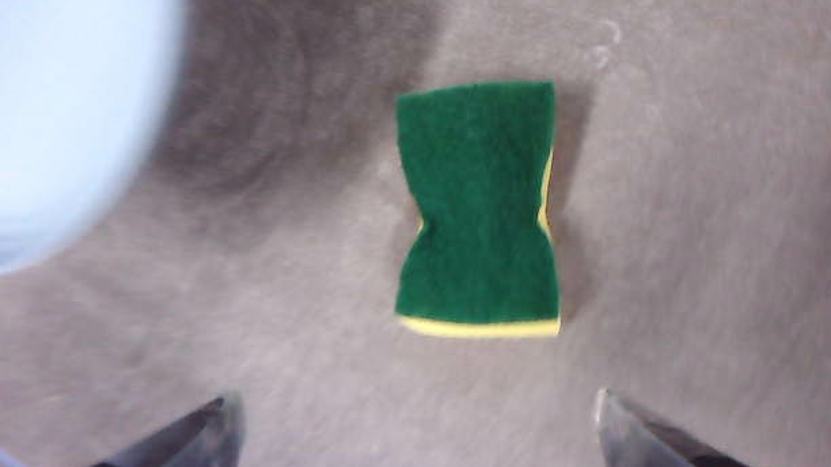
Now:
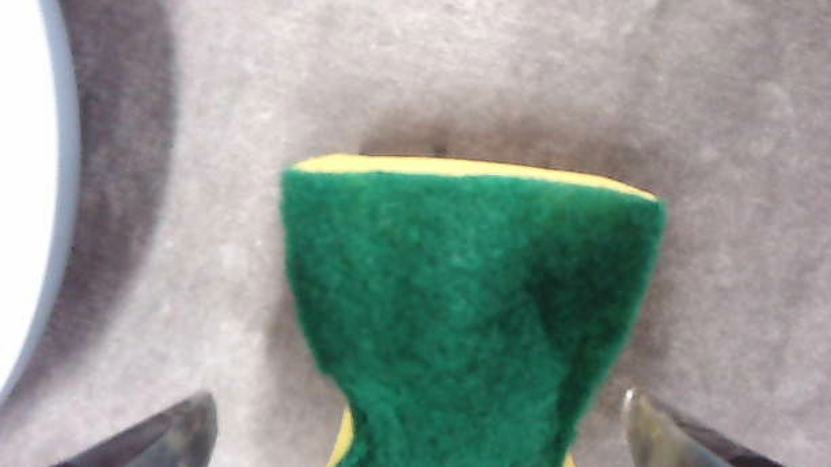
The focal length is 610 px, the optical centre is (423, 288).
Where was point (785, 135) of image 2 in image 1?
[660, 130]
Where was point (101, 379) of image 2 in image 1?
[306, 223]
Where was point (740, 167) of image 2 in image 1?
[637, 143]
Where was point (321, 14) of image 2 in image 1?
[449, 61]
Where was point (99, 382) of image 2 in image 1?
[305, 224]
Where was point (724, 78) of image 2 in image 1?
[633, 102]
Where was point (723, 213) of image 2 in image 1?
[627, 164]
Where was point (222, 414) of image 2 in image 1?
[363, 246]
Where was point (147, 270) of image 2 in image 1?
[342, 171]
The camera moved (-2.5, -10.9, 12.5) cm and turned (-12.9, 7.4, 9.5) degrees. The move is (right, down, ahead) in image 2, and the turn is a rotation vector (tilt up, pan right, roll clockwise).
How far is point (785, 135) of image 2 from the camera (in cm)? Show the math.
Same point in image 1: (660, 130)
Lens distortion: small
Without the rotation = (660, 130) rotated by (12.9, -7.4, -9.5) degrees = (549, -52)
Parallax in x = 549 - 785 = -236 px
Pixels from centre = 549 - 423 = 126 px
Depth = (focal length · move right - pixels from centre · move ahead) / parallax = (610 · (-2.5) - 126 · 12.5) / (-236) = (-1525 - 1575) / (-236) = -3100 / (-236) = 13.1 cm
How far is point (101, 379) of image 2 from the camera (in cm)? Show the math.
Same point in image 1: (306, 223)
Lens distortion: small
Without the rotation = (306, 223) rotated by (12.9, -7.4, -9.5) degrees = (192, 103)
Parallax in y = 103 - 379 = -276 px
Pixels from centre = 103 - 288 = -185 px
Depth = (focal length · move down - pixels from centre · move ahead) / parallax = (610 · (-10.9) - (-185) · 12.5) / (-276) = (-6649 - (-2312.5)) / (-276) = -4336.5 / (-276) = 15.7 cm
